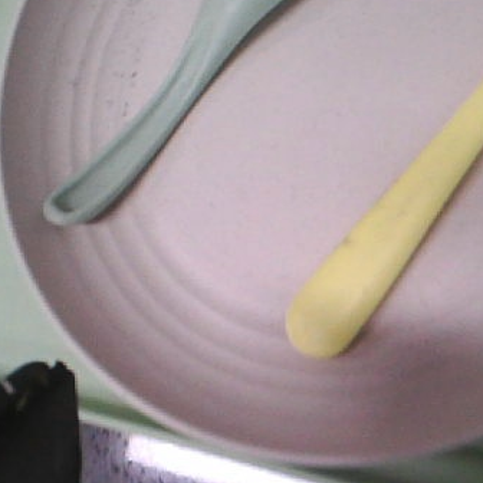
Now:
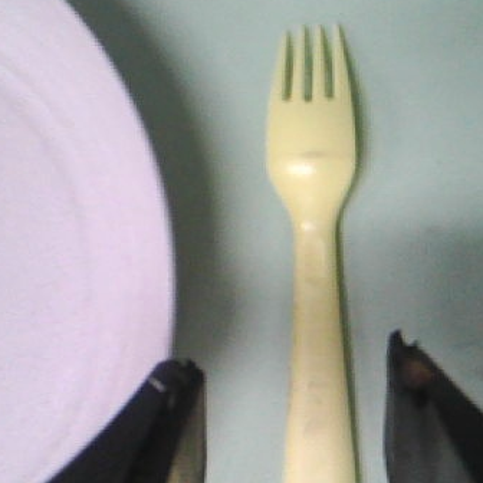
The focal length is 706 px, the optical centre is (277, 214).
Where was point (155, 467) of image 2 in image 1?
on the gripper
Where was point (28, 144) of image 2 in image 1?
out of view
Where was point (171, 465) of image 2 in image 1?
on the gripper
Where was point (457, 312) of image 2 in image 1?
out of view
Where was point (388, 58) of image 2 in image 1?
out of view
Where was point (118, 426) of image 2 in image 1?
on the gripper
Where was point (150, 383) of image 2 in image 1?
on the gripper
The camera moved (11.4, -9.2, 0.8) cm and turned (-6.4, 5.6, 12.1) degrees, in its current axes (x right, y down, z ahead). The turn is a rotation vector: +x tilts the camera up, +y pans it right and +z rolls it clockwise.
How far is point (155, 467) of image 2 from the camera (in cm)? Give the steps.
Same point in image 1: it moves with the camera, so can't triangulate
Depth by eye ≈ 8.5 cm
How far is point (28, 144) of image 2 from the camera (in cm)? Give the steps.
Same point in image 1: out of view, so can't triangulate
Depth by eye ≈ 21.8 cm
